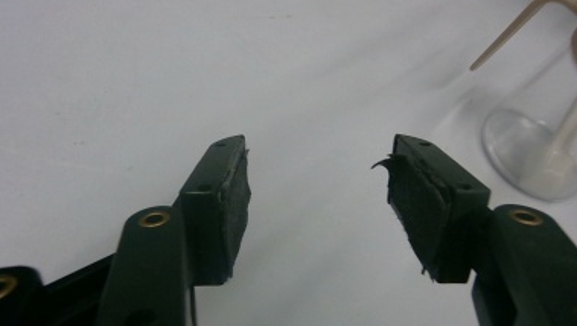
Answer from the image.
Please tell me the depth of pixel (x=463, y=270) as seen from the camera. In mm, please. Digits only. 79
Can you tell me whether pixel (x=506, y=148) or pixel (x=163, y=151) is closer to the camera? pixel (x=163, y=151)
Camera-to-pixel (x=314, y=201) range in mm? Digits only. 188
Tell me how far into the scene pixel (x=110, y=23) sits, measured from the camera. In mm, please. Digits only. 233
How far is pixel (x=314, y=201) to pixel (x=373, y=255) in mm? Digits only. 44
